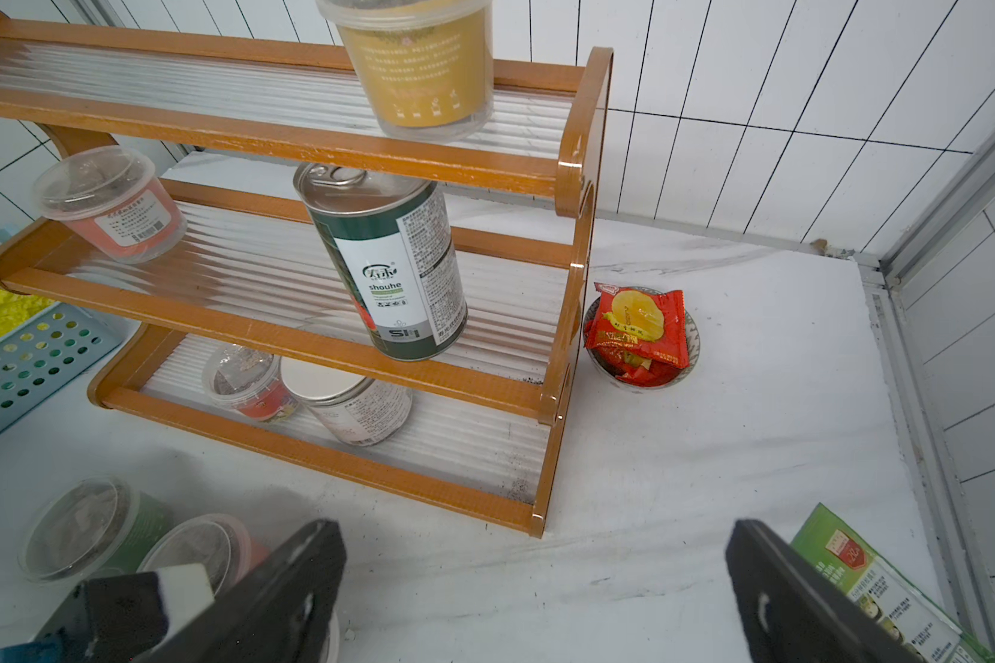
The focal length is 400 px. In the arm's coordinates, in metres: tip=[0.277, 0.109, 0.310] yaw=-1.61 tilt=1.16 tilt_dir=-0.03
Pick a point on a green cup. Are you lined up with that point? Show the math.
Green cup: at (86, 531)
Where the gripper would land if lowered vertically: (539, 634)
Error right in the image ≈ -0.363 m
Error up in the image ≈ 0.054 m
Image right, in the arm's axes = (cos(yaw), sin(yaw)) = (cos(-1.61), sin(-1.61)) = (-0.039, -0.999)
Image up, in the arm's axes = (-sin(yaw), cos(yaw)) = (0.999, -0.039)
Move = error right × image right + error up × image up = -0.363 × (-0.039, -0.999) + 0.054 × (0.999, -0.039) = (0.068, 0.361) m
Goal = tip + move = (0.277, 0.109) + (0.068, 0.361) = (0.345, 0.470) m
Length of the move = √(0.068² + 0.361²) = 0.367 m
Lined up (within 0.02 m)? 0.367 ≥ 0.02, so no
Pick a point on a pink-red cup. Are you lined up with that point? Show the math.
Pink-red cup: at (200, 550)
Where the gripper would land if lowered vertically: (539, 634)
Error right in the image ≈ -0.263 m
Error up in the image ≈ 0.042 m
Image right, in the arm's axes = (cos(yaw), sin(yaw)) = (cos(-1.61), sin(-1.61)) = (-0.039, -0.999)
Image up, in the arm's axes = (-sin(yaw), cos(yaw)) = (0.999, -0.039)
Move = error right × image right + error up × image up = -0.263 × (-0.039, -0.999) + 0.042 × (0.999, -0.039) = (0.052, 0.261) m
Goal = tip + move = (0.277, 0.109) + (0.052, 0.261) = (0.329, 0.370) m
Length of the move = √(0.052² + 0.261²) = 0.266 m
Lined up (within 0.02 m)? 0.266 ≥ 0.02, so no
